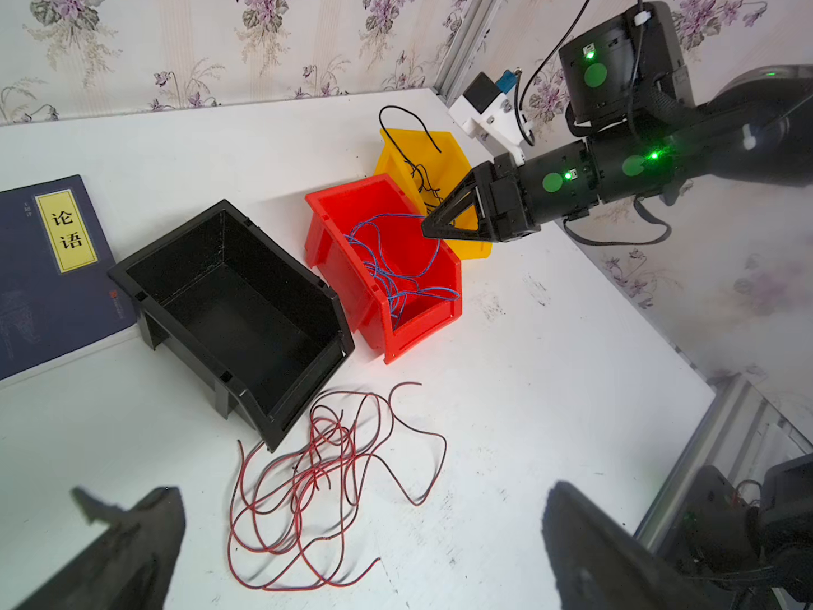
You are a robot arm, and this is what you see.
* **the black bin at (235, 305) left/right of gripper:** left
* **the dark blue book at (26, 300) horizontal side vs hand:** left
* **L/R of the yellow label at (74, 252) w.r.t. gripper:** left
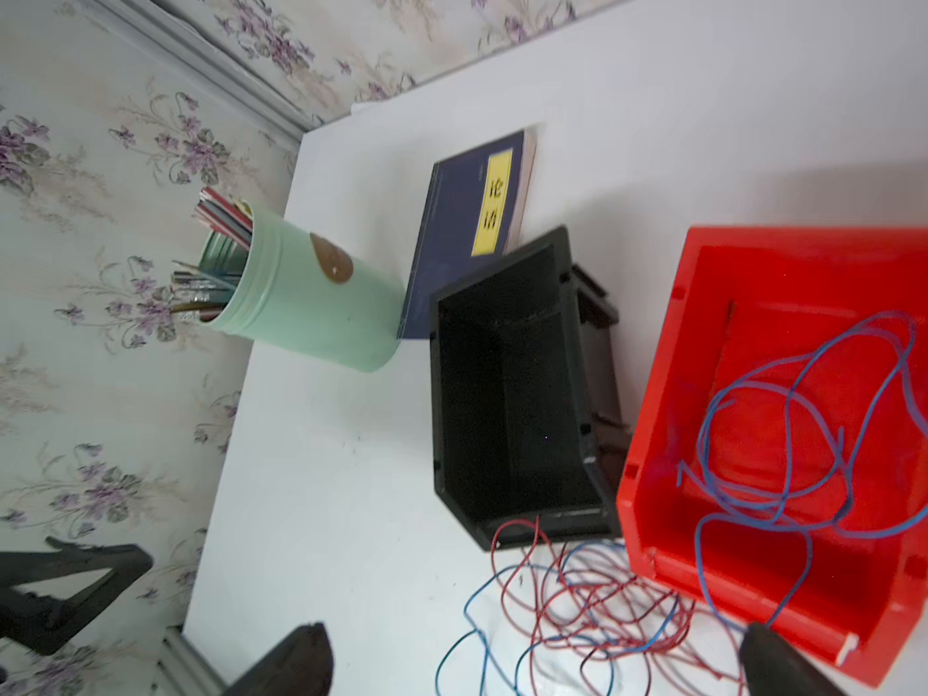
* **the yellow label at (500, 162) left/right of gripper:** left
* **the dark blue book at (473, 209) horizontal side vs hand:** left
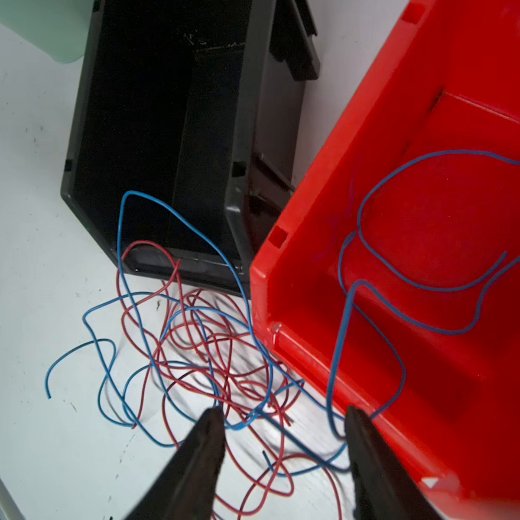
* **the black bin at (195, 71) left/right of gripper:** left
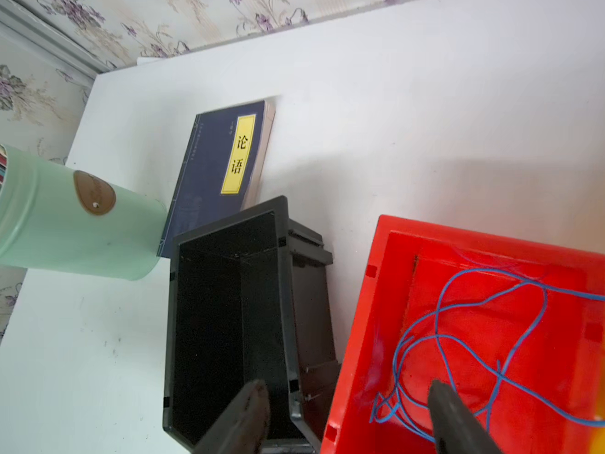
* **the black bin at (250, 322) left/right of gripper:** left
